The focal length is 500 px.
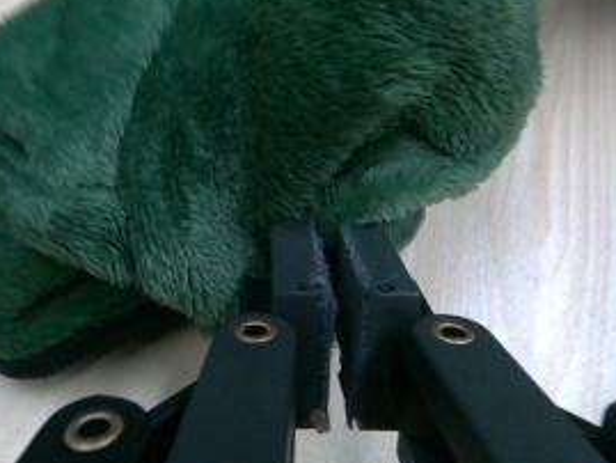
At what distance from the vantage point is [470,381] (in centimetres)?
6.2

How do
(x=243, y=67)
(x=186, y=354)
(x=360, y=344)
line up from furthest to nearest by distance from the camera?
(x=186, y=354)
(x=243, y=67)
(x=360, y=344)

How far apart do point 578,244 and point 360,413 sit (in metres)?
0.110

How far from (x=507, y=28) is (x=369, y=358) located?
0.063 meters

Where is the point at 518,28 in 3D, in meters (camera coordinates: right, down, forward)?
(0.035, -0.034, 0.085)

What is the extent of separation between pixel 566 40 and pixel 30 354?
232 mm

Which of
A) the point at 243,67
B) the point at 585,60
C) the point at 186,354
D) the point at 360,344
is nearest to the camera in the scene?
the point at 360,344

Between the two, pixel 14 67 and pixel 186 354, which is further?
pixel 186 354

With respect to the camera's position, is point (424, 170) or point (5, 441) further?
point (5, 441)

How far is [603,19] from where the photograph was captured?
0.227 meters

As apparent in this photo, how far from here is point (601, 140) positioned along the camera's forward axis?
18.4cm

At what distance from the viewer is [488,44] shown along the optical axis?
0.280 ft

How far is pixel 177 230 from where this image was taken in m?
0.109

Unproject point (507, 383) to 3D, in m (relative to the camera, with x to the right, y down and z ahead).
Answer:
(0.024, 0.019, 0.062)

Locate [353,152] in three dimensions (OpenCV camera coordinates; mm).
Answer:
(8, -15, 92)

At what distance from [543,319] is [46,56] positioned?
144 mm

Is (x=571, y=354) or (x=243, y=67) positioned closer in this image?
(x=243, y=67)

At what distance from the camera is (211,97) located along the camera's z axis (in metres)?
0.107

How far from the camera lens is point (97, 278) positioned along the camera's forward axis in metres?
0.118

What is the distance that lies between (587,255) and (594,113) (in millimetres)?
67

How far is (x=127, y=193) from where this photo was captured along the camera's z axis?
10.6 centimetres

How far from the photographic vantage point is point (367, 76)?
9.5 cm
